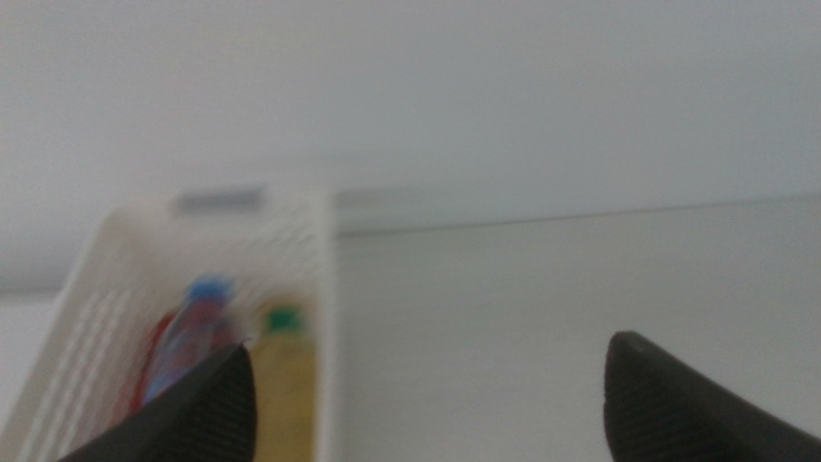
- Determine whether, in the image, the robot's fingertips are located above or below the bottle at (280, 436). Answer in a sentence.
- In the image, the robot's fingertips are above the bottle at (280, 436).
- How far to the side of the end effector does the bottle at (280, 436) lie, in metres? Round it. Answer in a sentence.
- Centering the tool tip on the bottle at (280, 436) calls for a sideways translation of 0.10 metres to the left.
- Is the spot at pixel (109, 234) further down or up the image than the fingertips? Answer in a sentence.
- In the image, the spot at pixel (109, 234) appears further up.
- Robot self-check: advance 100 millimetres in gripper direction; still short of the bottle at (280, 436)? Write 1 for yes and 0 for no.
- 1
